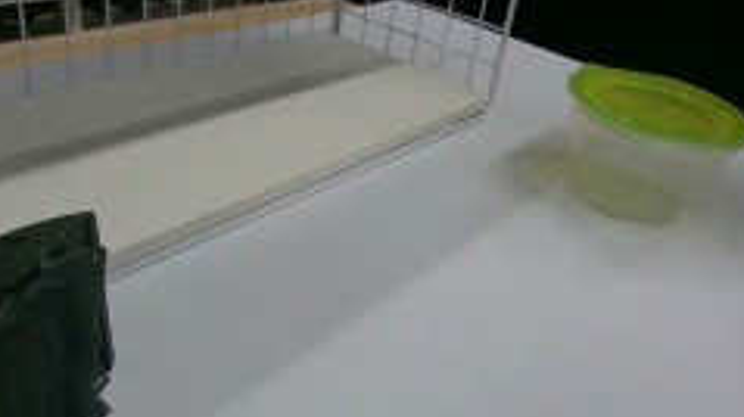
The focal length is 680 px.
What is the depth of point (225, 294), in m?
0.288
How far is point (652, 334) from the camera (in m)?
0.307
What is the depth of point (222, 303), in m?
0.282
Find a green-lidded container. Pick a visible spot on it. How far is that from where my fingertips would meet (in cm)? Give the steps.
Where the fingertips would meet: pixel (434, 263), depth ~ 11.4 cm
Green-lidded container: pixel (658, 132), depth ~ 34.7 cm
Ahead = object depth - fingertip depth = 34.7 - 11.4 = 23.3 cm
Right of the fingertips ~ 13.5 cm
Down from the fingertips ~ -5.2 cm
Total distance = sqrt(ahead**2 + right**2 + down**2) = sqrt(23.3**2 + 13.5**2 + (-5.2)**2) = 27.4 cm
